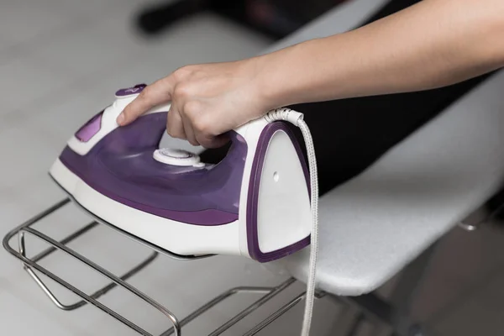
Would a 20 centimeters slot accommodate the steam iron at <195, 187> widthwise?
yes

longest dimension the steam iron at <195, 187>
26.0 centimeters

